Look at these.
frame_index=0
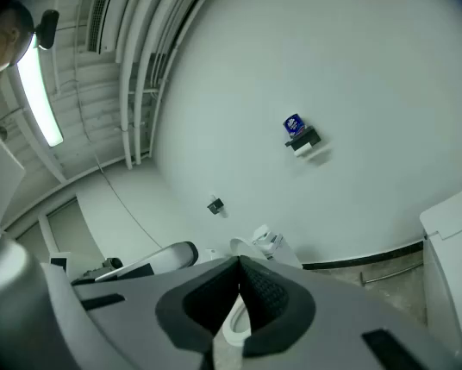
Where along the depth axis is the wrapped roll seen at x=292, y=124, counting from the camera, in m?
0.61m.
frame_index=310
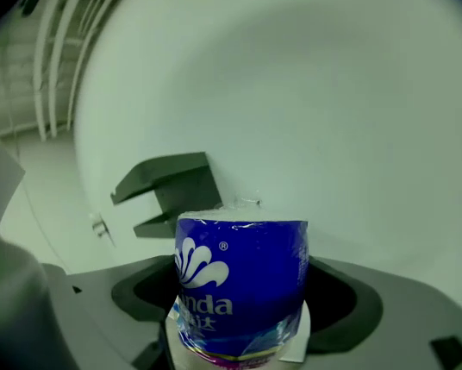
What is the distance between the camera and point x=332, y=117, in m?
0.10m.
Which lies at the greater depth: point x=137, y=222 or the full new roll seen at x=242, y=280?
Point x=137, y=222.
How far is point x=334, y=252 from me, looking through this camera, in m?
0.13m.
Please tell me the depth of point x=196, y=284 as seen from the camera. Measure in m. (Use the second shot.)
0.06m.
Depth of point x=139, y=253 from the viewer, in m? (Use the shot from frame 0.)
1.65m.
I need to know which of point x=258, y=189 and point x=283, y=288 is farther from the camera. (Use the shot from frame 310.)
Point x=258, y=189.
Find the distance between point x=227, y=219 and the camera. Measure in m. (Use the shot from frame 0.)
1.54m.
